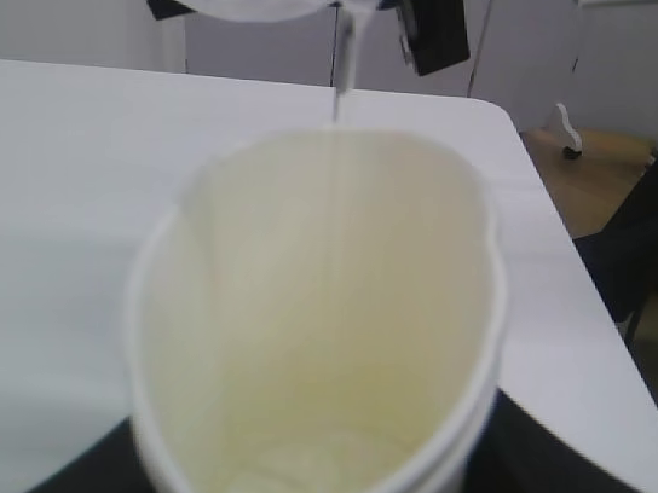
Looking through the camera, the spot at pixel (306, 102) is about 46cm away.
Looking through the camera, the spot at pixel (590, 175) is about 166cm away.
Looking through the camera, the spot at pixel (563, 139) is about 174cm away.
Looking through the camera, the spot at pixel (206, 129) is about 41cm away.
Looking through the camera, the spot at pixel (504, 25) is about 149cm away.
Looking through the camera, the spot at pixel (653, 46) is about 164cm away.
